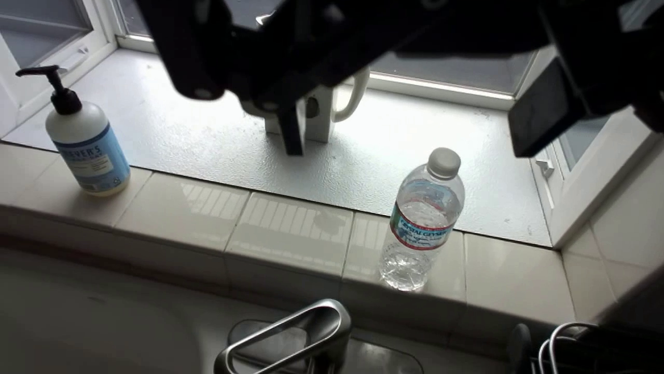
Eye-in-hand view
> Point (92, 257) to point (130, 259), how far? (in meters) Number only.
0.074
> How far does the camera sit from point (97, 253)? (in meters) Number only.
0.587
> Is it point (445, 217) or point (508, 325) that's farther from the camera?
point (508, 325)
